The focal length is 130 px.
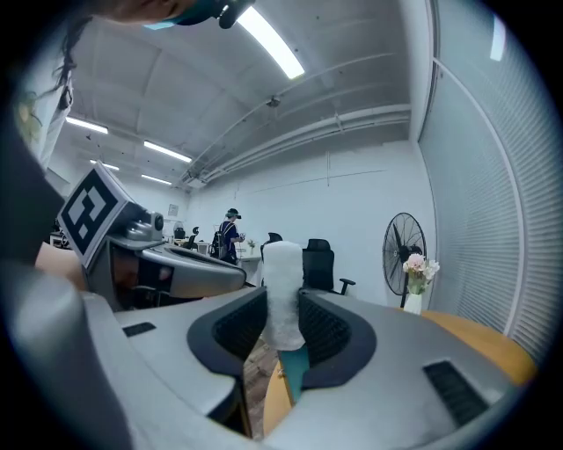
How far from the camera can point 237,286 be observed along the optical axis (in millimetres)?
129

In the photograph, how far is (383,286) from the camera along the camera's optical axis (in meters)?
1.372

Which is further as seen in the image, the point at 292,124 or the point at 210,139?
the point at 210,139

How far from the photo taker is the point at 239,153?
331.8cm

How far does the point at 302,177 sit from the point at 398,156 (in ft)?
5.305

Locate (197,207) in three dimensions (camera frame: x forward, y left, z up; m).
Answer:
(5.189, 3.665, 0.606)

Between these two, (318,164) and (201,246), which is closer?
(318,164)

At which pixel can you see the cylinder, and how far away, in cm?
(283, 295), 10.3 cm

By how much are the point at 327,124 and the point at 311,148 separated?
0.779 metres

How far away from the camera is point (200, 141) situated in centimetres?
292.1

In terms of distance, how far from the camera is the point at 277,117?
82.13 inches

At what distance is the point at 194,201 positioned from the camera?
218.47 inches

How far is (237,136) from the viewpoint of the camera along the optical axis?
286.8cm

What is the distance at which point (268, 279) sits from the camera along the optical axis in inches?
4.28

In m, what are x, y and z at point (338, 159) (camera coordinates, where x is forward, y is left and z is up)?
(2.011, -0.944, 1.046)

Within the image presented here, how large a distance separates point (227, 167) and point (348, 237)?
3.223 metres

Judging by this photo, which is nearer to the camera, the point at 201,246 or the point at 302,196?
the point at 302,196

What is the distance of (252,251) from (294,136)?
2.302m
